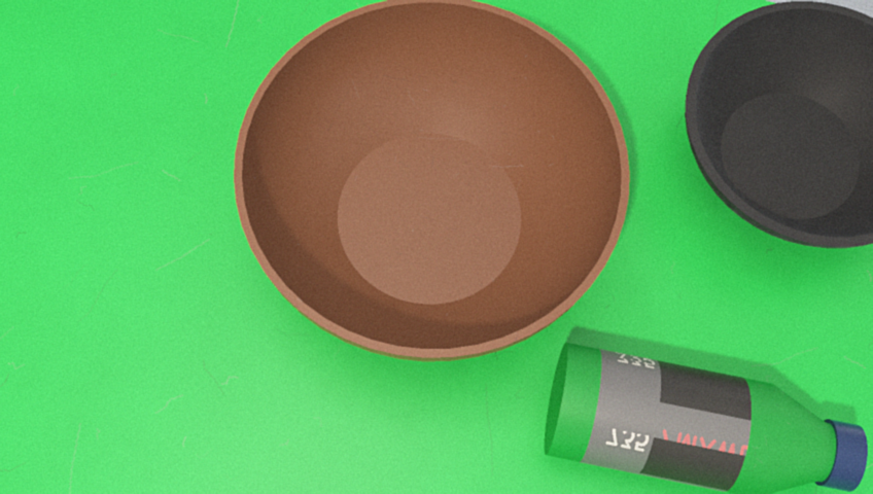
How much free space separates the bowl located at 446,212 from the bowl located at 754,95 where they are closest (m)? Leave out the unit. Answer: 0.039
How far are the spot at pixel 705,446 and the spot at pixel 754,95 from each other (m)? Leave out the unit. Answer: 0.202
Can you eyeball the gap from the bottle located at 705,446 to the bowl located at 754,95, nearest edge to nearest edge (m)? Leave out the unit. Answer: 0.066
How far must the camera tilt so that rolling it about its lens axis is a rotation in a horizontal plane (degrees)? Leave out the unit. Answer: 20
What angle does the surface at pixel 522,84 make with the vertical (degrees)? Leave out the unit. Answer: 31
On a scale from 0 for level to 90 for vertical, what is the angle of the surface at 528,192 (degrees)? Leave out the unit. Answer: 39
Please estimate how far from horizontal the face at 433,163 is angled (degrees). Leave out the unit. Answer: 0
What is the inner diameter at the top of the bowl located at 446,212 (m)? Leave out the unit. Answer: 0.168
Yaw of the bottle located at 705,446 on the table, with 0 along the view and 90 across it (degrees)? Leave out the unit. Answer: 83
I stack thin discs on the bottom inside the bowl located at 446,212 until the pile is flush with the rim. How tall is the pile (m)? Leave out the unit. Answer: 0.062
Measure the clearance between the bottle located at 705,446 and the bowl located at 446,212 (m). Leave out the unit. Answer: 0.014
